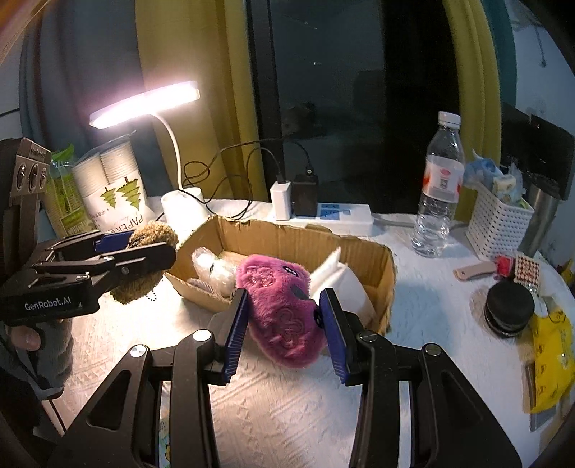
Operator: Point to a power strip, then give the depth in inches.
Robot: (341, 212), 15.5 inches
Operator: Point to a brown plush, then give the depth in inches.
Robot: (151, 234), 5.6 inches
Operator: Is a paper-cup pack in the frame? Write 1 for yes and 0 for no.
Robot: 1
Operator: Say the depth of the spot at pixel (157, 78). Measure in inches.
Robot: 14.7
